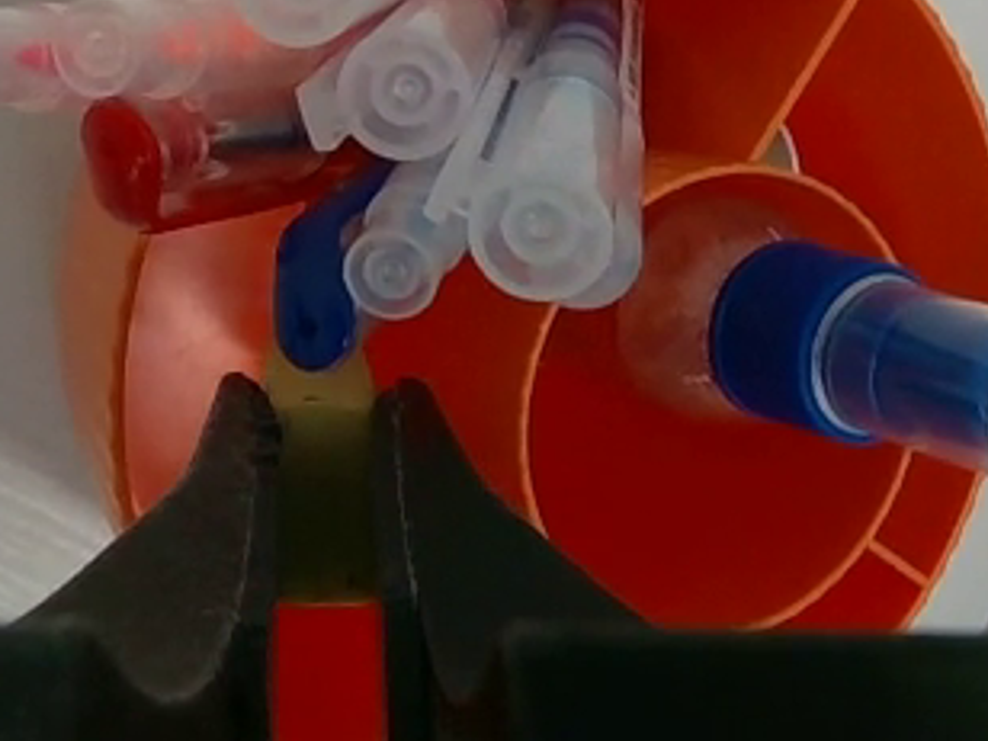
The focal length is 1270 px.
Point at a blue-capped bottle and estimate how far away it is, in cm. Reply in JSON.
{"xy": [749, 319], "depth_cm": 15.1}
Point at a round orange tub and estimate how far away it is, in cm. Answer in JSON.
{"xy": [784, 20], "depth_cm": 19.5}
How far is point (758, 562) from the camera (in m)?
0.17
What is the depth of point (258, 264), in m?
0.24
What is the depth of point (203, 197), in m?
0.12
